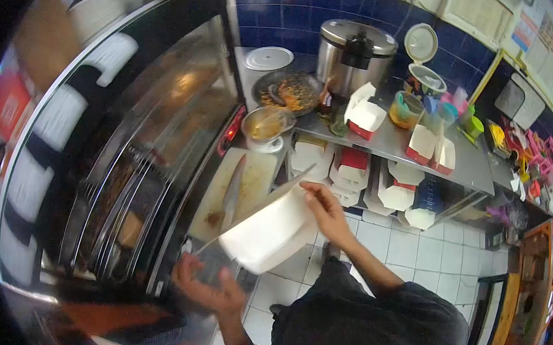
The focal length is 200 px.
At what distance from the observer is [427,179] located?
1.178 m

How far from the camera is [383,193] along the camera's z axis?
3.879ft

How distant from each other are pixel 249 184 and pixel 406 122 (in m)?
0.837

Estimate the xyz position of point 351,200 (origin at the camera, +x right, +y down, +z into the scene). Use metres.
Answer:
(0.559, 0.209, 1.442)

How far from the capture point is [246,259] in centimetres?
38.9

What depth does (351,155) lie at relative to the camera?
1.366 metres

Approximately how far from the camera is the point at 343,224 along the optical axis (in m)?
0.360

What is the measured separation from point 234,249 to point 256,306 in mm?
1148

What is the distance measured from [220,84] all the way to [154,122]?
27.7 cm

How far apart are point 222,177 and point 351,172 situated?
39.12 inches

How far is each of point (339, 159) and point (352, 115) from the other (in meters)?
0.662

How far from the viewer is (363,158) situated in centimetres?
131.9

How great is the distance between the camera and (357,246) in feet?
1.131

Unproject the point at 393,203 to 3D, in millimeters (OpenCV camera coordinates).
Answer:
(790, 212, 1204)

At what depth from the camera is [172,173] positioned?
1.970ft

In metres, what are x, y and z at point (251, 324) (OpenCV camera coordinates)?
(-0.209, 1.087, 1.161)

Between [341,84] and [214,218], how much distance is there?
849 millimetres

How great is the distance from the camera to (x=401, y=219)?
52.59 inches
